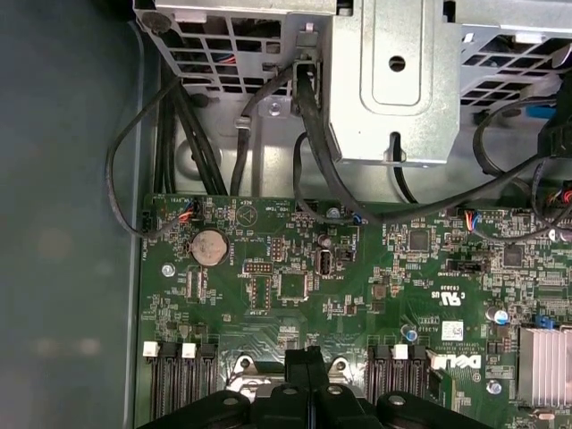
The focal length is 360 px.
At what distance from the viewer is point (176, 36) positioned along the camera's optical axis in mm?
150

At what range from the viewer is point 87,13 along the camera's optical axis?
5.66 inches

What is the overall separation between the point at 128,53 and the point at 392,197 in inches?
6.72

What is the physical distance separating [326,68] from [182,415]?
0.404 feet

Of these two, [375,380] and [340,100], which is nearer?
[340,100]

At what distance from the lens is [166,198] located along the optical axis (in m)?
0.205

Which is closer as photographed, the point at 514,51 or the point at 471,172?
the point at 514,51

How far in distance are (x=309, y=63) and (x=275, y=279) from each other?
0.118 m

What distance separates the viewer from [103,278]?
0.167 m

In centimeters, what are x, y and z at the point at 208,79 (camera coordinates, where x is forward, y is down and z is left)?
(19.3, -7.6, 4.1)

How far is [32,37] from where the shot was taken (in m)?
0.114

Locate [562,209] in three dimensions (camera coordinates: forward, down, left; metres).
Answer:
(0.207, -0.005, -0.164)

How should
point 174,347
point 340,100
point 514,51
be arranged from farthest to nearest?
point 174,347
point 514,51
point 340,100

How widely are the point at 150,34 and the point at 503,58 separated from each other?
15.4 centimetres

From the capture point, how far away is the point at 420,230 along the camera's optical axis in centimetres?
21.0

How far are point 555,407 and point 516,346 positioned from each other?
4.3 cm

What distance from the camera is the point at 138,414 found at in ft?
0.658

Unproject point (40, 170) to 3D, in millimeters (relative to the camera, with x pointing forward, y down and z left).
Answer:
(120, -16, 83)

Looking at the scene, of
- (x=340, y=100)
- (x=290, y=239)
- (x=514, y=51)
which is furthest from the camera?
(x=290, y=239)

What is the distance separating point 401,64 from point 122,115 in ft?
0.442

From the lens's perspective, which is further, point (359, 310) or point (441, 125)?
point (359, 310)

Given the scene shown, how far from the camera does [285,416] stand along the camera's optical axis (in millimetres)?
90

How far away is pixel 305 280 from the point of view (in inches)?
8.16
